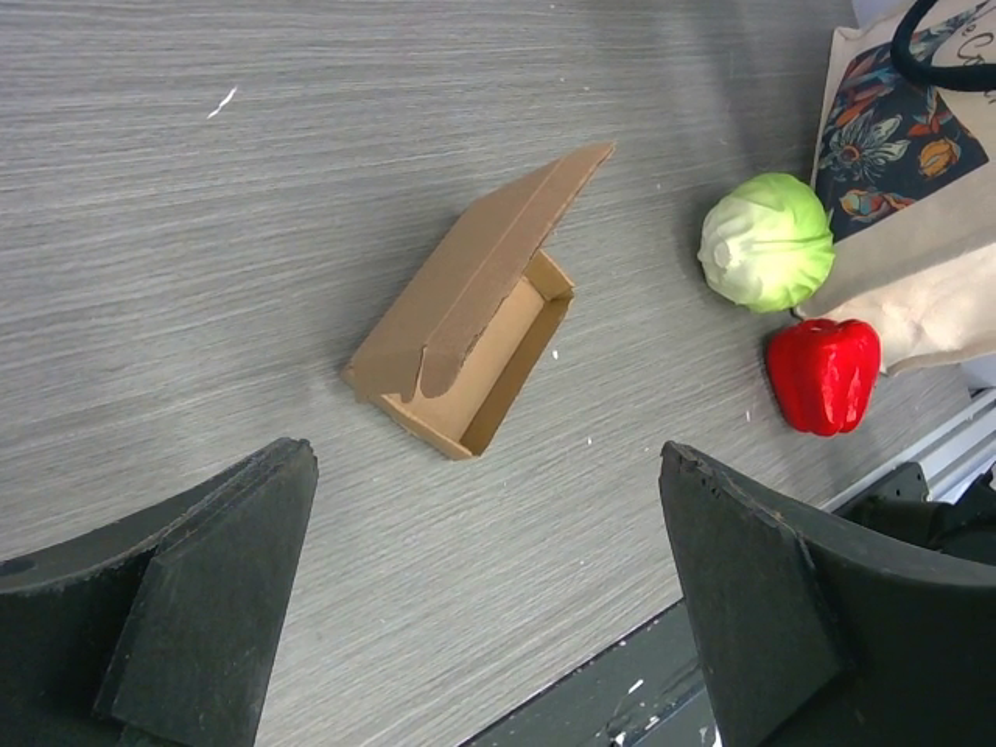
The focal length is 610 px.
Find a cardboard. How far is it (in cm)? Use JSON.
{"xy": [452, 354], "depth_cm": 23.2}
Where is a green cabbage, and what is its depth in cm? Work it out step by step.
Location: (766, 256)
Edges: (737, 189), (795, 303)
Size in pixels = sqrt((795 - 737)^2 + (303 - 189)^2) = 128 px
Real size ≈ 9.2 cm
Depth = focal length * real size / size in pixels = 610 * 9.2 / 128 = 43.8 cm
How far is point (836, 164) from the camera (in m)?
0.515
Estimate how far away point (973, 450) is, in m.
0.650
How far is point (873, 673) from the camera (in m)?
0.067
